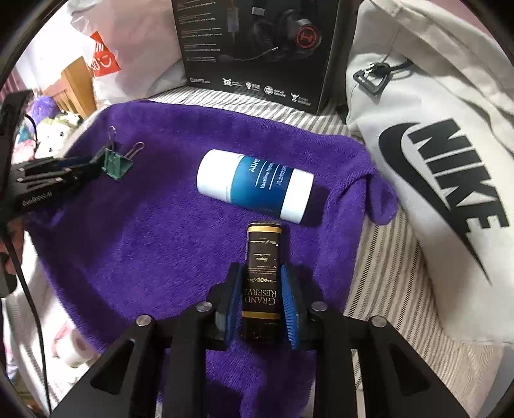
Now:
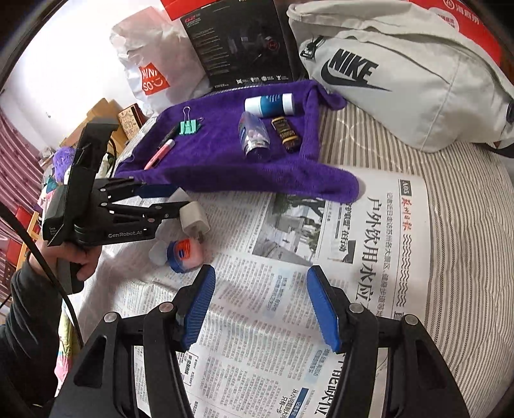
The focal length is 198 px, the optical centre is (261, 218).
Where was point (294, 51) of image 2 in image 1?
[338, 60]
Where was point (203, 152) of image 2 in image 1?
[114, 248]
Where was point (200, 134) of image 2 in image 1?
[122, 192]
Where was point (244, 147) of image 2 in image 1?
hidden
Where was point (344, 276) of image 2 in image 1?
out of view
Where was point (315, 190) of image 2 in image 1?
out of view
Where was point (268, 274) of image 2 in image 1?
out of view
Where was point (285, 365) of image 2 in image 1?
out of view
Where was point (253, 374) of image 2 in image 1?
out of view
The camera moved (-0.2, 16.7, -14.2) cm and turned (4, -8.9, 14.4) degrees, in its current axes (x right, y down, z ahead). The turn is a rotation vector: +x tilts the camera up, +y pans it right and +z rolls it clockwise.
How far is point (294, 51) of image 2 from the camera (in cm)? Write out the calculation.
Same point in image 1: (338, 60)
Lens distortion: too large to triangulate
Depth by eye ≈ 29.6 cm
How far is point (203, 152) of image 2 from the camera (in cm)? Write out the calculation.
Same point in image 1: (114, 248)
Lens distortion: too large to triangulate
Depth by eye ≈ 29.0 cm
